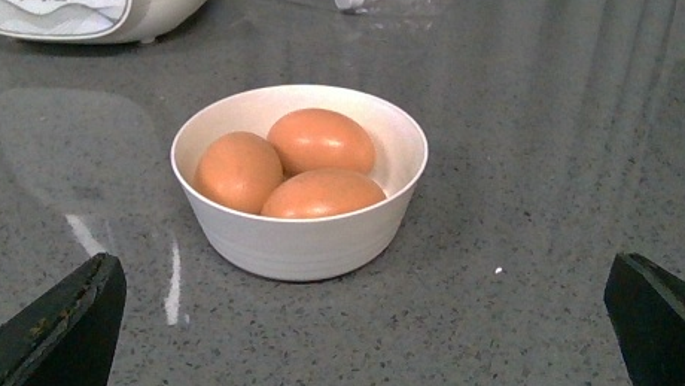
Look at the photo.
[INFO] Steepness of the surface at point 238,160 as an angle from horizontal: 10°
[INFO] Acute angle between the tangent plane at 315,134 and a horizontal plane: 26°
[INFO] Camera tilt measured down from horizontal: 36°
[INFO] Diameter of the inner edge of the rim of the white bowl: 11.2 centimetres
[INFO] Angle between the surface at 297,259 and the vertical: 15°
